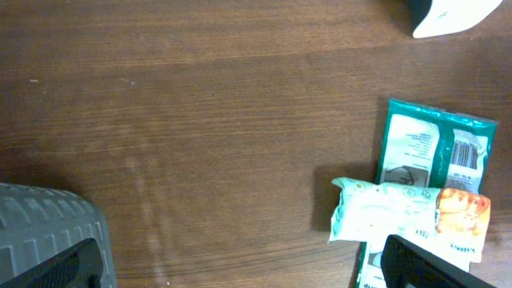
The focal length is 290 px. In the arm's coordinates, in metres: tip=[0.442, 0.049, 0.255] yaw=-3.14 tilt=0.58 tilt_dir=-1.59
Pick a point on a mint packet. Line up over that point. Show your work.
Mint packet: at (437, 144)
Where the gripper would land: (239, 205)
Offset right in the picture: about 0.247 m
Offset up in the picture: about 0.079 m
Picture right, in the arm's axes = (cos(yaw), sin(yaw)) = (cos(-3.14), sin(-3.14)) = (-1.000, -0.002)
Picture up, in the arm's axes = (-sin(yaw), cos(yaw)) = (0.002, -1.000)
Move = offset right * picture right + offset up * picture up = 0.247 * (-1.000, -0.002) + 0.079 * (0.002, -1.000) = (-0.247, -0.079) m
New position = tip + move = (0.442, 0.049) + (-0.247, -0.079) = (0.195, -0.030) m
Distance to move = sqrt((-0.247)^2 + (-0.079)^2) = 0.259 m
Lined up already (within 0.02 m)? 0.259 >= 0.02, so no
